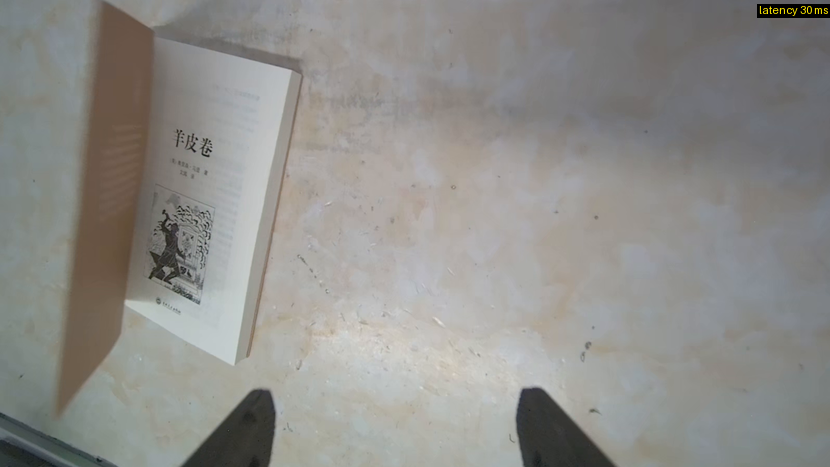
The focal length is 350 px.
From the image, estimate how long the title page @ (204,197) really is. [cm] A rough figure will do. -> 22 cm.
